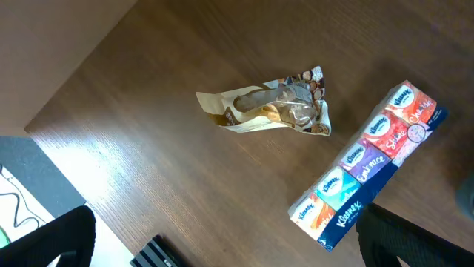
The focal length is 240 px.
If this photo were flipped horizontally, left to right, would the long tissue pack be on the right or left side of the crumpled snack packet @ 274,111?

Left

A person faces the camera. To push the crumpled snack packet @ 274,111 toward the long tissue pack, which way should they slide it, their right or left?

Left

